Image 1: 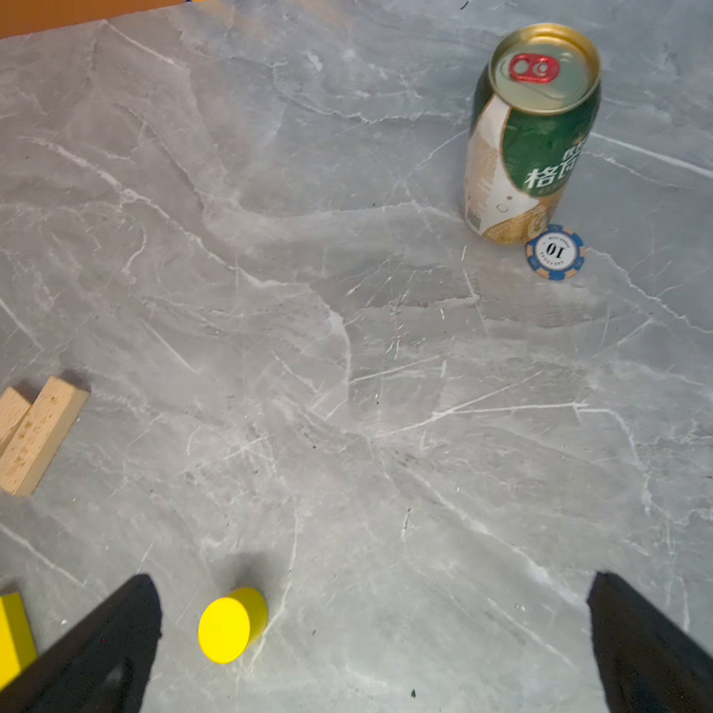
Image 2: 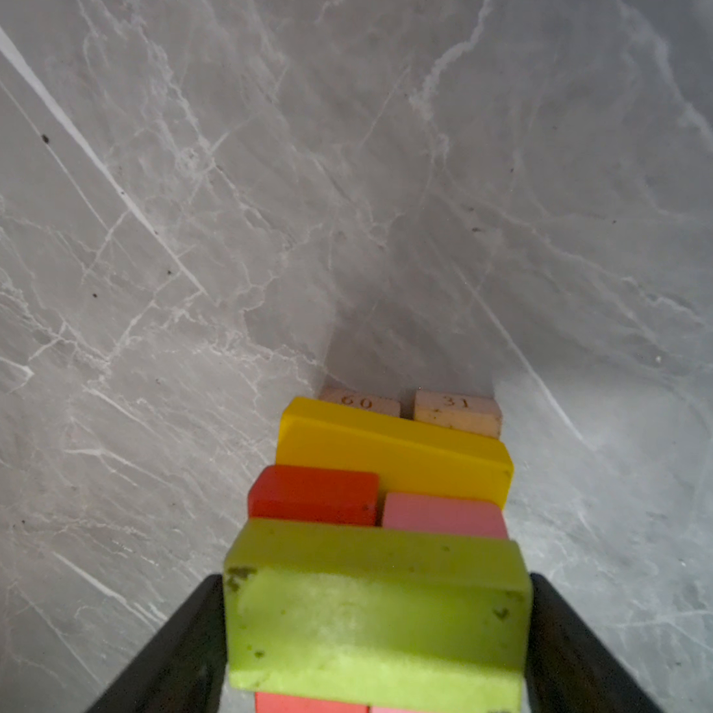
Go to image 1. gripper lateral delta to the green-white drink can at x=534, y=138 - 8 centimetres right.
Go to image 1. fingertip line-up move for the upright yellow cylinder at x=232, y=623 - 8 centimetres left and 15 centimetres down.
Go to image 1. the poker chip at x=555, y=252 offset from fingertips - 13 centimetres right, 0 centimetres up and 24 centimetres forward.
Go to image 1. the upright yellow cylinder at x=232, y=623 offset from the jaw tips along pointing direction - 9 centimetres.
